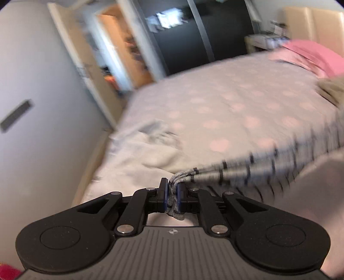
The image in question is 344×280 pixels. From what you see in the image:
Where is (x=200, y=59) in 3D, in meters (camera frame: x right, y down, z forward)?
(0.425, -1.291, 2.168)

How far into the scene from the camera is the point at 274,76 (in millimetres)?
861

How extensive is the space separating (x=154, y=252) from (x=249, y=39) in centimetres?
252.8

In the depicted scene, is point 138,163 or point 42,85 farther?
point 42,85

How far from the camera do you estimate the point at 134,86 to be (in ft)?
11.482

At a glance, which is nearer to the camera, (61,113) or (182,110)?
(182,110)

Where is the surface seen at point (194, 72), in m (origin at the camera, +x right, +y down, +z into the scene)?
(0.200, -0.667, 1.359)

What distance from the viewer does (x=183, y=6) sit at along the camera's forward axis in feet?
5.398

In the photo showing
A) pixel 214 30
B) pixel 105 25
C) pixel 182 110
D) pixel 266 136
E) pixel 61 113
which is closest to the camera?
pixel 266 136

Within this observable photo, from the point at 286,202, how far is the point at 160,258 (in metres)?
0.425

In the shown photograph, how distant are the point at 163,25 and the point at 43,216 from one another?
2.609 meters

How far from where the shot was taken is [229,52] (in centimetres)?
205.4

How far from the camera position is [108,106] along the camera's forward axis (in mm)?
1937

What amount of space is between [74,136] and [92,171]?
42.1cm

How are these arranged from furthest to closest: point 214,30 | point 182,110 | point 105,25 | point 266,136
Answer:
point 105,25, point 214,30, point 182,110, point 266,136

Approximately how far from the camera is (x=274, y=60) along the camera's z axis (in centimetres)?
105.7

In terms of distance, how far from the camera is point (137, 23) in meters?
1.738

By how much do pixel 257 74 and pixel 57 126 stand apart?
1707 mm

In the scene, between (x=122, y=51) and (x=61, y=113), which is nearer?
(x=61, y=113)

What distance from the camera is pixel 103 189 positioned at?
43.2cm

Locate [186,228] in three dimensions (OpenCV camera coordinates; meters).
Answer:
(0.006, 0.035, 0.061)

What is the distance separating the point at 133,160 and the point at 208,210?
0.486m

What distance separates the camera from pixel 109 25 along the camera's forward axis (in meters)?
2.653
